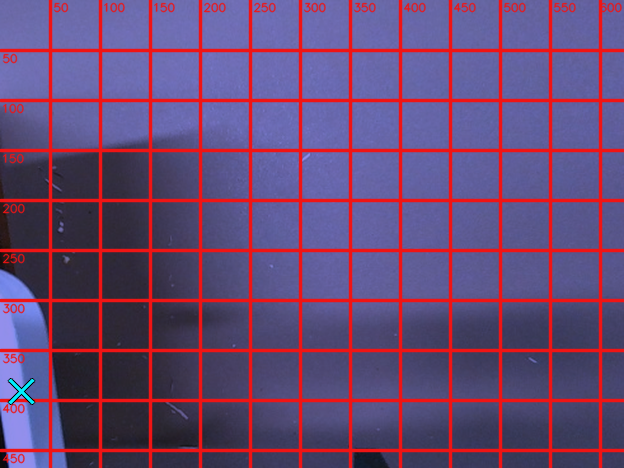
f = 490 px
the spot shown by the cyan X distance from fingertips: 7.7 cm
